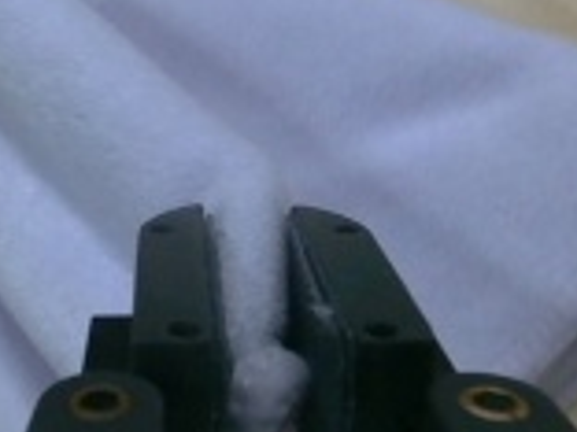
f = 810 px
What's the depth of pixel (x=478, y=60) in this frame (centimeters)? About 19.2 cm
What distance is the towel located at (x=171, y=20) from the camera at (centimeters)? About 23.6 cm
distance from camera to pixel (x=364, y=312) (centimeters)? About 8.0 cm
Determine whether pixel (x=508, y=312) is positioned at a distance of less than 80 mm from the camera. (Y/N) N
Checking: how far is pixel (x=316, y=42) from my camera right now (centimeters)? About 21.4 cm
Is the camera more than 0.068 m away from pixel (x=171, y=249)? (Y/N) Y
